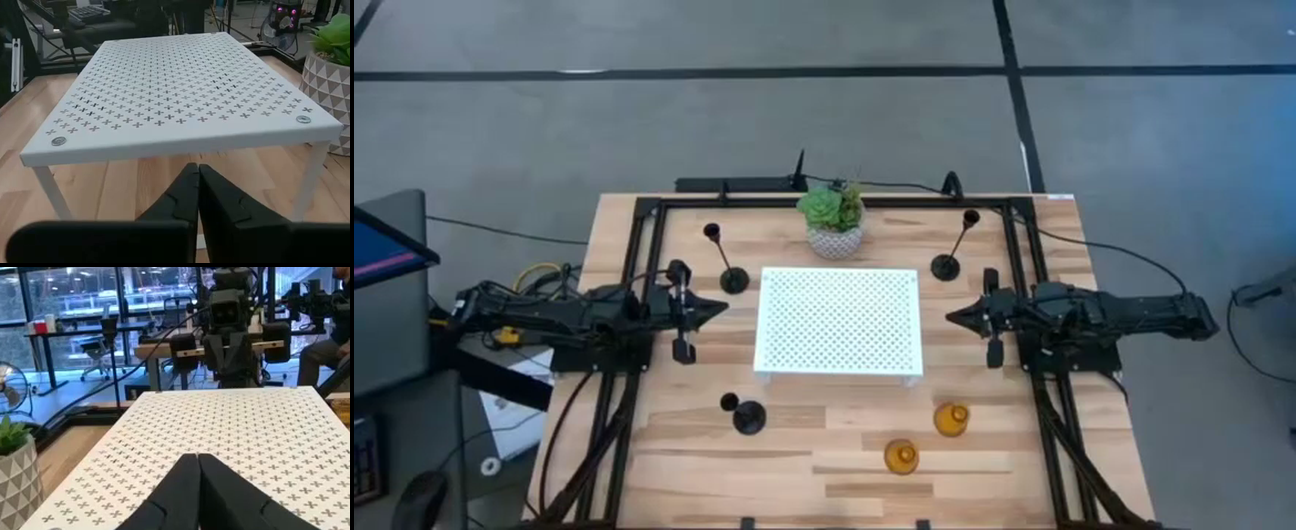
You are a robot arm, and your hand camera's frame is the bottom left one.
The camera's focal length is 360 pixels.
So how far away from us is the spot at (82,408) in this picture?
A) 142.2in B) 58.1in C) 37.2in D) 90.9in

C) 37.2in

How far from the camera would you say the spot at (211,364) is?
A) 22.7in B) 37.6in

A) 22.7in

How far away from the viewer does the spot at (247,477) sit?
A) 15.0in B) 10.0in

B) 10.0in

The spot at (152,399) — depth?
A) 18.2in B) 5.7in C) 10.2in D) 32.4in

A) 18.2in

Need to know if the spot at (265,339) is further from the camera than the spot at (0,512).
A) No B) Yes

B) Yes

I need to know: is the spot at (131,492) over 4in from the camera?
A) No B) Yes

B) Yes

